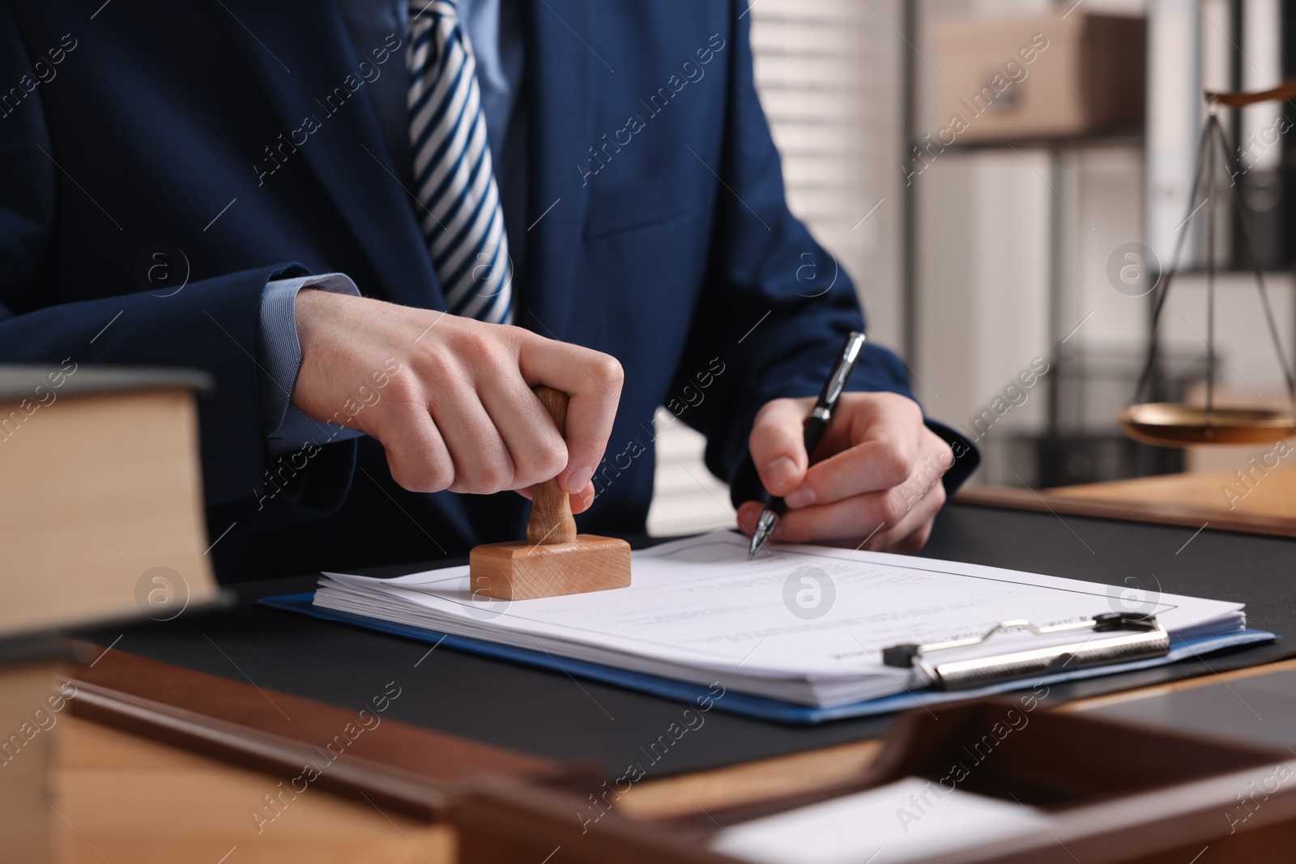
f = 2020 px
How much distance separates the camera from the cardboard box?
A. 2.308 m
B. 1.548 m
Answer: A
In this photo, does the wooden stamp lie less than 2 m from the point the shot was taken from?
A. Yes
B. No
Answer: A
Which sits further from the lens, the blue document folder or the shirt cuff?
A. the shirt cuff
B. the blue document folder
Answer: A
